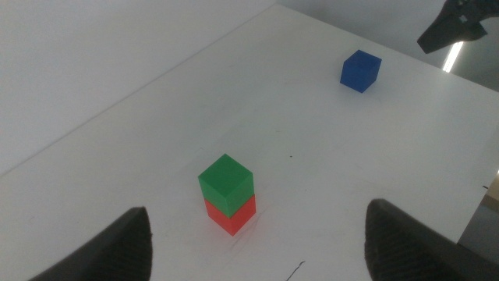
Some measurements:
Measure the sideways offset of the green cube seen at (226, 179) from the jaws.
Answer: left 3.2 cm
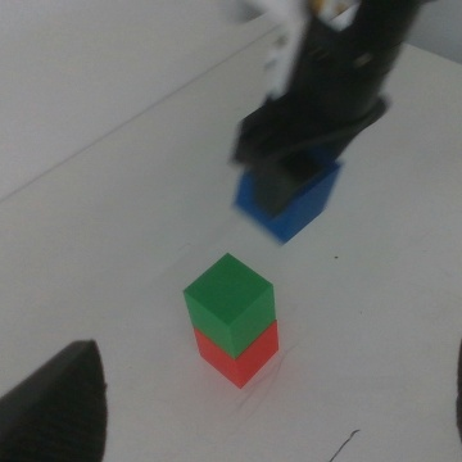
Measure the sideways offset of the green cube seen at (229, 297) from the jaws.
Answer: left 3.2 cm
